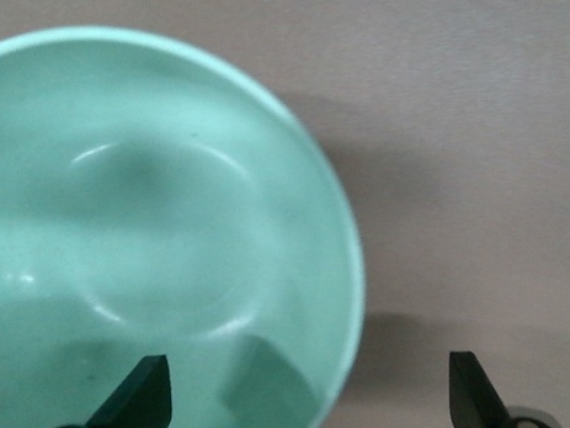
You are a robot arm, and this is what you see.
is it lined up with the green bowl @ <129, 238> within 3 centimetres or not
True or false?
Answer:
false
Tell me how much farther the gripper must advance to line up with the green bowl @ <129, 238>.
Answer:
~0.8 centimetres
